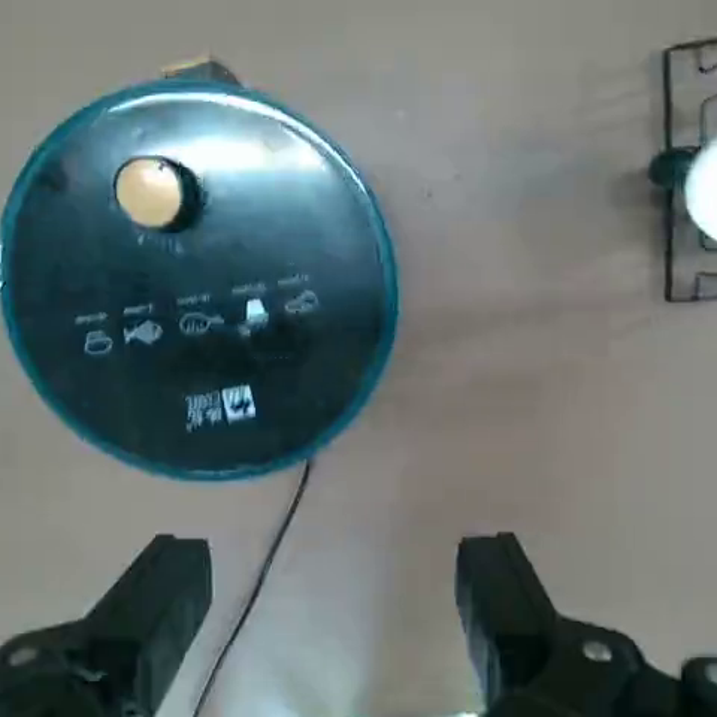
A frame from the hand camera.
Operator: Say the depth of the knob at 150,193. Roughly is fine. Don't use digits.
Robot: Twenty-seven centimetres.
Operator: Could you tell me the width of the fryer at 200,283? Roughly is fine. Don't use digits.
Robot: Twenty-one centimetres.
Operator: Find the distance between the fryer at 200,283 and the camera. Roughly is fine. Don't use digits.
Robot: Thirty centimetres.
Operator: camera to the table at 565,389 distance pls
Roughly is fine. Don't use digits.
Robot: Fifty-eight centimetres.
